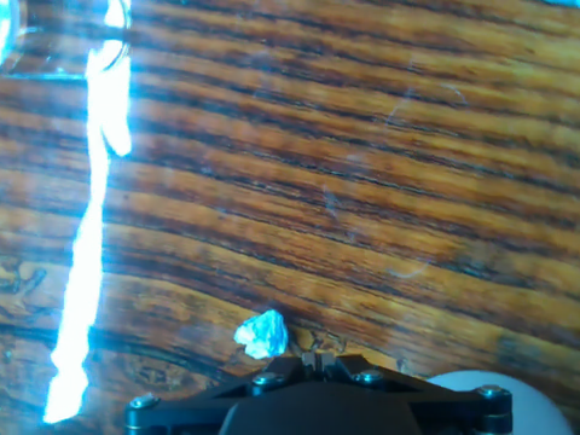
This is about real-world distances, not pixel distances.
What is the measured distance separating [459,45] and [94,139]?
23.3 cm

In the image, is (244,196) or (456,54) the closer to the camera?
(456,54)

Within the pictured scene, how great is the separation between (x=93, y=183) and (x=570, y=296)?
0.31 meters

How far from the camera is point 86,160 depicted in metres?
0.37

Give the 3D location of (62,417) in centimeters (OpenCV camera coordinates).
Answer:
(-17.0, 15.0, 42.6)

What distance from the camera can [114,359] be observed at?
0.40 metres

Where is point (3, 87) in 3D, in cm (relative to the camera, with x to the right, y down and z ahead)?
(-18.5, -8.4, 36.7)

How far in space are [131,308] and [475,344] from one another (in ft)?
0.76

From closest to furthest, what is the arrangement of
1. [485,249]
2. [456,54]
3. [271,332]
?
[456,54] → [485,249] → [271,332]

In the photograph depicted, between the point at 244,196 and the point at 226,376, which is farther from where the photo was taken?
the point at 226,376

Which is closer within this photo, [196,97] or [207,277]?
[196,97]

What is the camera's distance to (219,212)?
355 millimetres

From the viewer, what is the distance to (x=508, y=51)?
0.29 m

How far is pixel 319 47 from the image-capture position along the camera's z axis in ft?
1.03

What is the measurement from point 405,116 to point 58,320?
28.2cm

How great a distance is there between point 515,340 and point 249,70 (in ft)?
0.76

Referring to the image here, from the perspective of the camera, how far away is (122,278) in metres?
0.38

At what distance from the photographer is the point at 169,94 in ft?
1.13

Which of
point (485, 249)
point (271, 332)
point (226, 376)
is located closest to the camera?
point (485, 249)

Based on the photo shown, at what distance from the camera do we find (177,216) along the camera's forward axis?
363 mm

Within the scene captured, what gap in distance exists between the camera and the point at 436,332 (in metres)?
0.34

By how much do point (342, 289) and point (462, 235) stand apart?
0.272ft

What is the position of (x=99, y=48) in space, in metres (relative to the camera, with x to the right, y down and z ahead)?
(-0.117, -0.104, 0.346)
